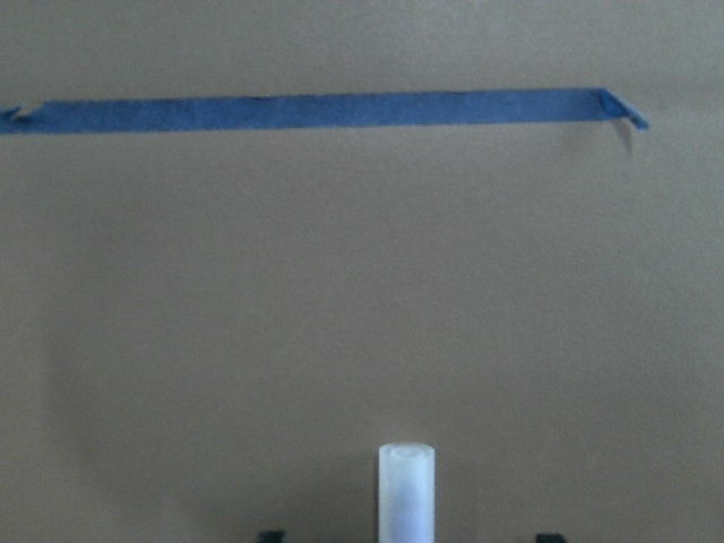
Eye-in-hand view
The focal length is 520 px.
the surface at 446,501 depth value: 15.6 centimetres
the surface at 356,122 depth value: 15.9 centimetres
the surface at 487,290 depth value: 15.7 centimetres
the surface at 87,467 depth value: 15.7 centimetres
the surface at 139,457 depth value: 15.7 centimetres
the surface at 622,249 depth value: 15.7 centimetres
